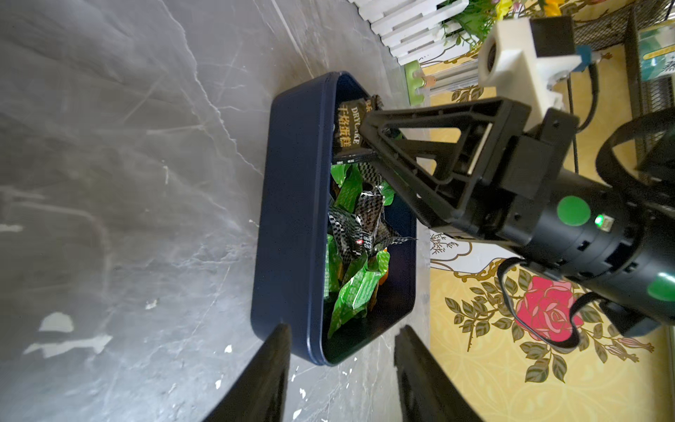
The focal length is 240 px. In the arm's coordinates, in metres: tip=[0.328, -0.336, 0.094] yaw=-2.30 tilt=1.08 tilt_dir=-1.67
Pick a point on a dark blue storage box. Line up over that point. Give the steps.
Dark blue storage box: pixel (294, 213)
Where the gripper would land: (216, 299)
Gap right in the picture ≈ 0.030 m
Gap up in the picture ≈ 0.049 m
Picture right, in the arm's axes = (cos(yaw), sin(yaw)) = (cos(-2.30), sin(-2.30)) = (-0.666, -0.746)
Picture up, in the arm's axes = (-sin(yaw), cos(yaw)) = (0.746, -0.666)
Move = gap right × picture right + gap up × picture up = 0.030 × (-0.666, -0.746) + 0.049 × (0.746, -0.666) = (0.017, -0.055) m
Target = tip + move = (0.328, -0.336) + (0.017, -0.055) = (0.345, -0.391) m
Distance to move = √(0.017² + (-0.055)²) = 0.058 m
Lined up before the move (within 0.02 m)? 0.058 ≥ 0.02, so no
